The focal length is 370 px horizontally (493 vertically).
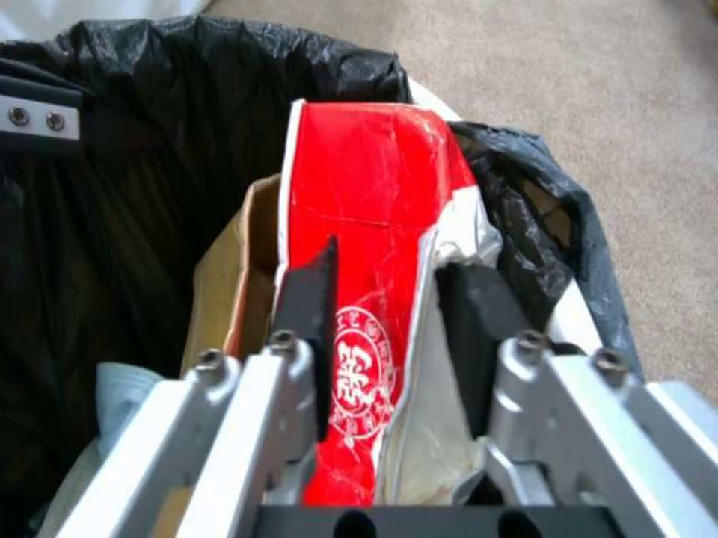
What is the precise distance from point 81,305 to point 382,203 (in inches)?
6.11

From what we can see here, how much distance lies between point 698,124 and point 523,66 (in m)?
0.409

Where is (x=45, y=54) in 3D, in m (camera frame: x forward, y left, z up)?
(0.141, 0.124, 0.064)

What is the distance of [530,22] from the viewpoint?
3.270ft

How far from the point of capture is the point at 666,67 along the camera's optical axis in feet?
3.120

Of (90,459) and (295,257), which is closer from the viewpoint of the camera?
(295,257)

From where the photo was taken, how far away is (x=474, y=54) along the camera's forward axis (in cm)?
88.8

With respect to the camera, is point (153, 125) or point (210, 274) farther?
point (210, 274)

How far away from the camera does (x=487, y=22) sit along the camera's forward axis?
3.189ft

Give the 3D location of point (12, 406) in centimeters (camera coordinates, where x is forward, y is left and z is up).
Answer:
(17.0, 16.5, -4.9)

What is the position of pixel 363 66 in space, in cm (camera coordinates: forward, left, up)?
(16.3, -0.1, 6.9)

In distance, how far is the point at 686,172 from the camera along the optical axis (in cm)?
74.9

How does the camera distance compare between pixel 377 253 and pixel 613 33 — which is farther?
pixel 613 33

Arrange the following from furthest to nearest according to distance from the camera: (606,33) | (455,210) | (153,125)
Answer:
1. (606,33)
2. (153,125)
3. (455,210)

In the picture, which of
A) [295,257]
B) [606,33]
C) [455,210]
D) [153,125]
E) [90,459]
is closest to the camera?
[455,210]

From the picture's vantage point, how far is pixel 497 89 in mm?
825

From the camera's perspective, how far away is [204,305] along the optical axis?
201 millimetres

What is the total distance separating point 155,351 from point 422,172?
17.5 centimetres

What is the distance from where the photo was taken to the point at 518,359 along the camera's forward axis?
0.079 m

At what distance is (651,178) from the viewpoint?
28.75 inches

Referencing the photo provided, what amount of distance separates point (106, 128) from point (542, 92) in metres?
0.908

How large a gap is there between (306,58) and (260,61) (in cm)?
2.1

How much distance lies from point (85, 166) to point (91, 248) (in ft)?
0.104
